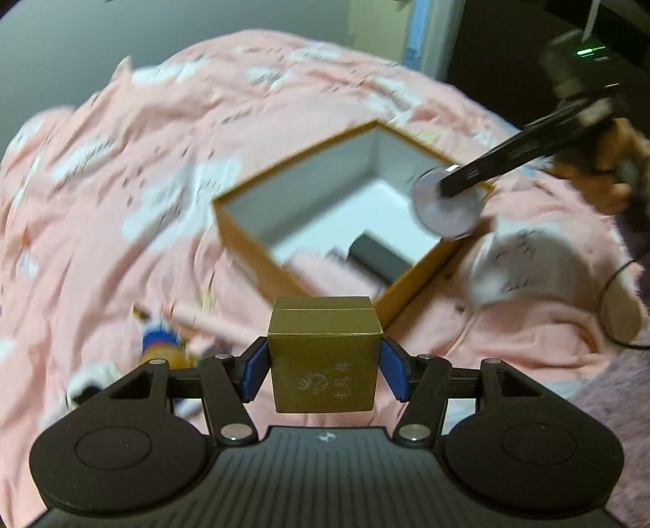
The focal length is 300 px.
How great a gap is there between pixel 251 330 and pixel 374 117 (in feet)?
1.548

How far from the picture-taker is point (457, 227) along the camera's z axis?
0.900 ft

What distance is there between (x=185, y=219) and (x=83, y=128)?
0.446 m

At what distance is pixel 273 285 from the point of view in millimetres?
316

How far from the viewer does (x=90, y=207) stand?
0.456 meters

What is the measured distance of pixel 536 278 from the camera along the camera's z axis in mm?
317

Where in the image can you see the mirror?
[447, 203]

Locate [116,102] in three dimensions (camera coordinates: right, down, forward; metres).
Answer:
(-0.532, -0.425, 0.546)

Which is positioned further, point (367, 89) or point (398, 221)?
point (367, 89)

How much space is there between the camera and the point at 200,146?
54.8 cm

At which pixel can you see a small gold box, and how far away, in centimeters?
(323, 359), 13.4 centimeters

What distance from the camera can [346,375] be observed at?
13.6cm

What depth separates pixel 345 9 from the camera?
75.31 inches

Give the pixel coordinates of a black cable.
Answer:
(600, 304)

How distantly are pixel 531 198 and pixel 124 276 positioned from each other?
67.2 cm

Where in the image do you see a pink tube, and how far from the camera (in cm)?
(219,325), 34.7 cm

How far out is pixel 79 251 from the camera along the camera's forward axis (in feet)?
1.255

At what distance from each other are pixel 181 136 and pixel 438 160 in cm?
54.6

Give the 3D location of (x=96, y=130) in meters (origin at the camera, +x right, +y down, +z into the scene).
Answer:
(-0.563, -0.340, 0.529)

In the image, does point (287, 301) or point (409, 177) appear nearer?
point (287, 301)

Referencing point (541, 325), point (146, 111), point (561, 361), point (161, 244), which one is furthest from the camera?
point (146, 111)

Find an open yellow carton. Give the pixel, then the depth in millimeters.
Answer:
[243, 239], 303 millimeters
